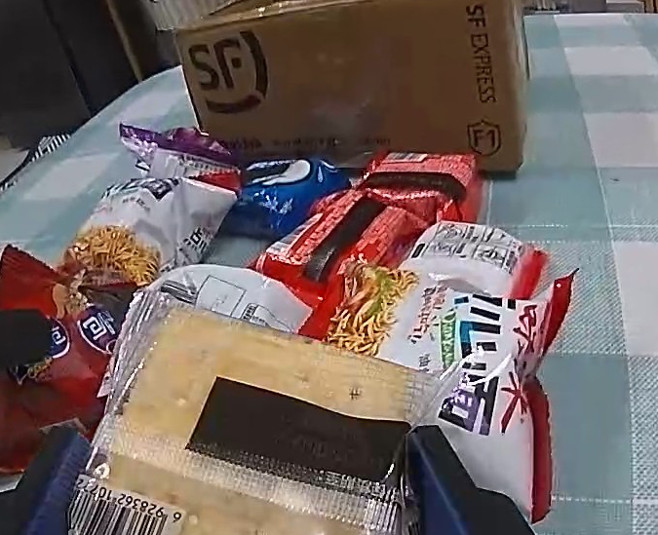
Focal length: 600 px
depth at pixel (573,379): 20 centimeters.
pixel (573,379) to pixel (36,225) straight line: 39 centimeters.
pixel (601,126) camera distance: 35 centimeters.
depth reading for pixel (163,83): 67 centimeters.
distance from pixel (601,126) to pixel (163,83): 51 centimeters.
